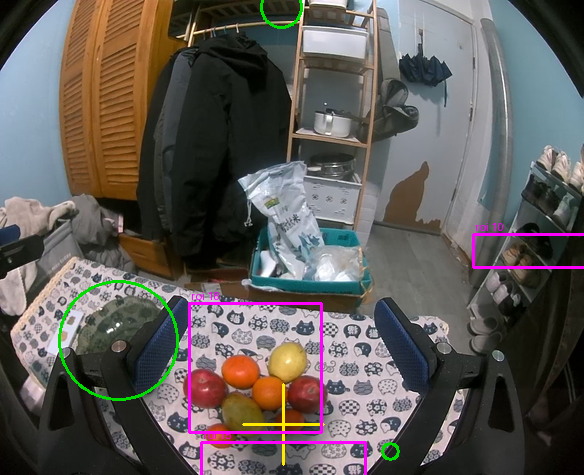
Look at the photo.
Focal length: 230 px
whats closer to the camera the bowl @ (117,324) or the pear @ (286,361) the pear
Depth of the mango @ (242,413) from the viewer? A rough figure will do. 10 in
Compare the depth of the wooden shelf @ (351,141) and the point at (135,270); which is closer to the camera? the wooden shelf @ (351,141)
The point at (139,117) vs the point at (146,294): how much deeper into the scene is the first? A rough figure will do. 5 in
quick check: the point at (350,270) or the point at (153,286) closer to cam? the point at (153,286)
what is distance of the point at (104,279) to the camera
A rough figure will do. 19 in
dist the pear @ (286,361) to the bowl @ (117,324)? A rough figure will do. 16 in
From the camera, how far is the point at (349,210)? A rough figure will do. 32 in
